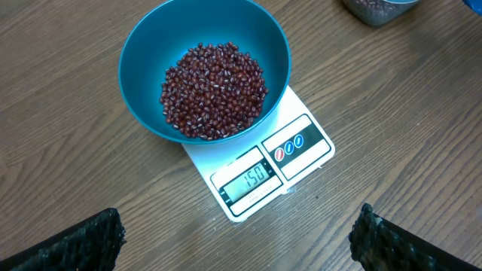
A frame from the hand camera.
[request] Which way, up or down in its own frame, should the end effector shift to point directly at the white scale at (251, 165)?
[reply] down
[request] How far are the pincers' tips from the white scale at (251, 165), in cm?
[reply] 19.6 cm
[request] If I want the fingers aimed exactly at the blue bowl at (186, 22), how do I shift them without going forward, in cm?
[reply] left: 6.5 cm / up: 6.6 cm
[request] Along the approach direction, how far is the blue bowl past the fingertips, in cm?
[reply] 24.3 cm
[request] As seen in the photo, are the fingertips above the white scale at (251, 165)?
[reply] no
